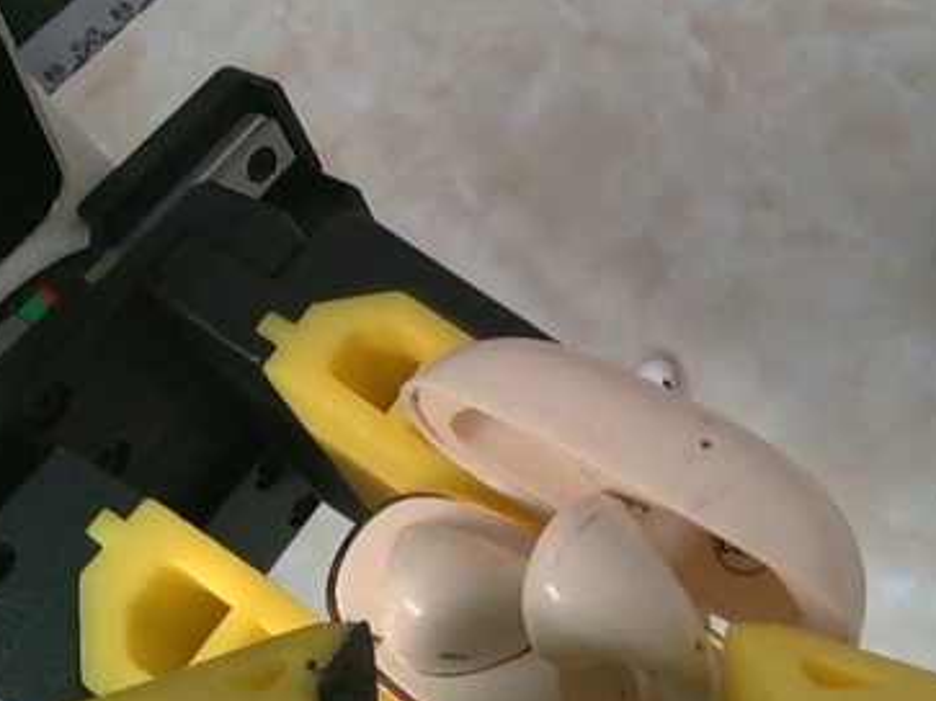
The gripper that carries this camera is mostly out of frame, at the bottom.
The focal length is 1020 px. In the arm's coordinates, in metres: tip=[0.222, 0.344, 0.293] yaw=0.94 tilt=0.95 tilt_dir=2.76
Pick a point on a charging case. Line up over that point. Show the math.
Charging case: at (553, 426)
Spot straight below the gripper: (572, 680)
Error right in the picture ~ 0.000 m
Error up in the picture ~ 0.025 m
Picture right, in the arm's axes = (cos(yaw), sin(yaw)) = (cos(0.94), sin(0.94)) = (0.590, 0.808)
Picture up, in the arm's axes = (-sin(yaw), cos(yaw)) = (-0.808, 0.590)
Move = error right * picture right + error up * picture up = 0.000 * (0.590, 0.808) + 0.025 * (-0.808, 0.590) = (-0.020, 0.015) m
Target = tip + move = (0.222, 0.344) + (-0.020, 0.015) = (0.202, 0.359) m
Distance to move = sqrt((-0.020)**2 + 0.015**2) = 0.025 m
Lined up already (within 0.02 m)? 0.025 >= 0.02, so no
